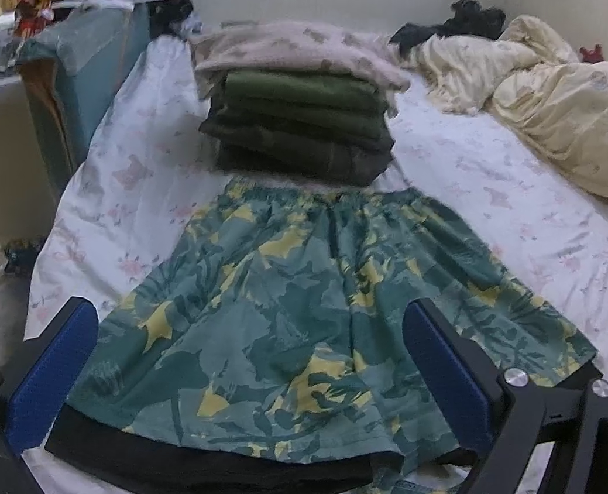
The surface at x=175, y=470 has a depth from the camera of 0.218m.
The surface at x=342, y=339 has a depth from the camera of 0.329m.
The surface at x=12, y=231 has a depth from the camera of 0.733m.
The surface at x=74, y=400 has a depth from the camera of 0.235m.
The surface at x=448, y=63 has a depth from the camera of 0.958m.
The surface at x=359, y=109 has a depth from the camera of 0.499m.
